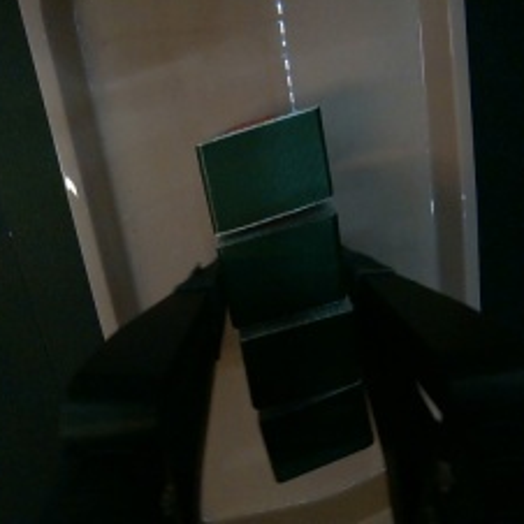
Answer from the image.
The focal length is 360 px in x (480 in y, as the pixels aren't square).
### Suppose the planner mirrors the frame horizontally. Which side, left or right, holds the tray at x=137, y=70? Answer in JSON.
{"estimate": "right"}

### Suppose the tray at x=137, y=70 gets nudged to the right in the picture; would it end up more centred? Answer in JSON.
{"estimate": "yes"}

